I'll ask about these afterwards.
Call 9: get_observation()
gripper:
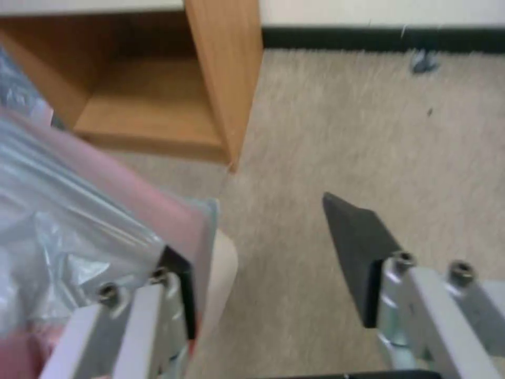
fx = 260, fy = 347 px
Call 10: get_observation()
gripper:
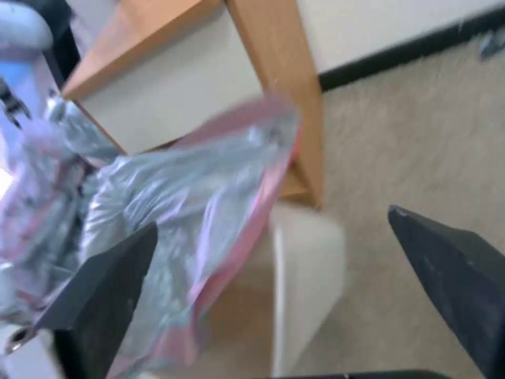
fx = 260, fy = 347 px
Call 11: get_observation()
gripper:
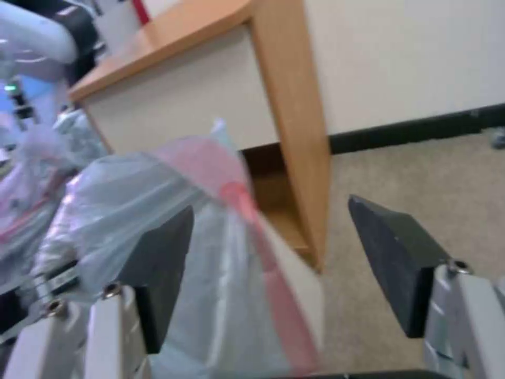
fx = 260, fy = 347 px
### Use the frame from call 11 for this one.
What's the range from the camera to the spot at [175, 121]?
45.8cm

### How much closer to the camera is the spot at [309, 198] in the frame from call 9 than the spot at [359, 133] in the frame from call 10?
15.5cm

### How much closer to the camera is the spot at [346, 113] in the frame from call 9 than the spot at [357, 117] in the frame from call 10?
11.1cm

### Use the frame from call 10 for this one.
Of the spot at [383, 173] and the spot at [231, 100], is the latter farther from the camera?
Nope

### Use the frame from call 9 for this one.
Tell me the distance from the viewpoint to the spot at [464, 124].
52.4cm

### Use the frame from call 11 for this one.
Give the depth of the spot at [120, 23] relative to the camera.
100.3cm

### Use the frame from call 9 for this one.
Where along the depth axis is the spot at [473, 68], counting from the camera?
57.7cm

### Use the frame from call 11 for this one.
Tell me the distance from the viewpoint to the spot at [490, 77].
60.7cm

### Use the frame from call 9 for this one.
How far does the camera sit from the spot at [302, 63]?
66.4cm

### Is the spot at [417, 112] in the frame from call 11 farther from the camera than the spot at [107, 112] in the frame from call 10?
Yep

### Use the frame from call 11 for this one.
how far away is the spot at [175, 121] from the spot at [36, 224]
66.3cm

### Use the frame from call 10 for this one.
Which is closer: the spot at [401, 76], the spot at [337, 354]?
The spot at [337, 354]

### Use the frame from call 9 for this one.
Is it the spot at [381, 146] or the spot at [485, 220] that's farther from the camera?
The spot at [381, 146]

